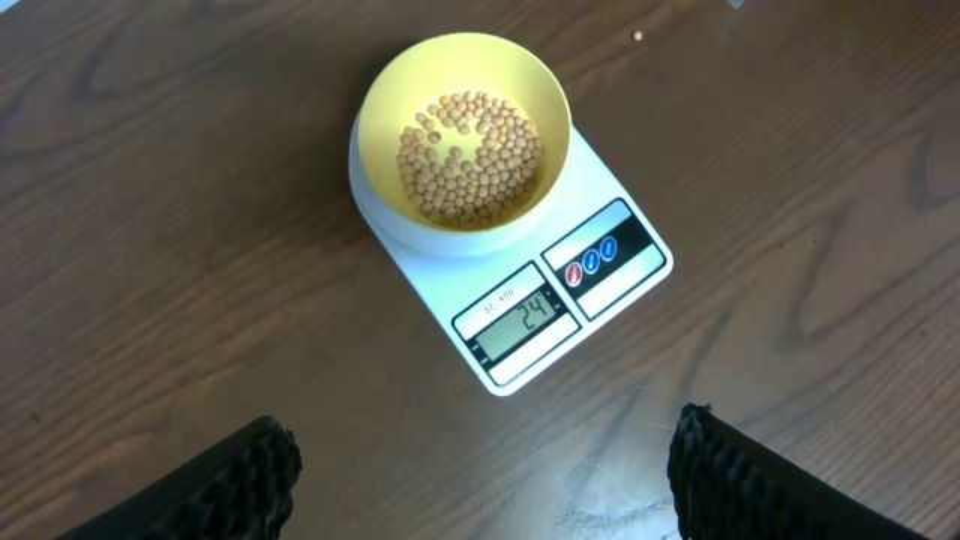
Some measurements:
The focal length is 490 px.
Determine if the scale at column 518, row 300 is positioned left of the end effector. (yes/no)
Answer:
No.
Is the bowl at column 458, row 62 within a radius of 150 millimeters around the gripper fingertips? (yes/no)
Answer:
No.
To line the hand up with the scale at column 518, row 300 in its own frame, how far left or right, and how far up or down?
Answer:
0.9 inches right; 3.3 inches down.
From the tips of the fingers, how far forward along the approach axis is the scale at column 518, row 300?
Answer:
About 8.1 inches.
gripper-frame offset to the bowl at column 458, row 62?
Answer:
0.6 inches left; 2.2 inches up; 9.8 inches forward.
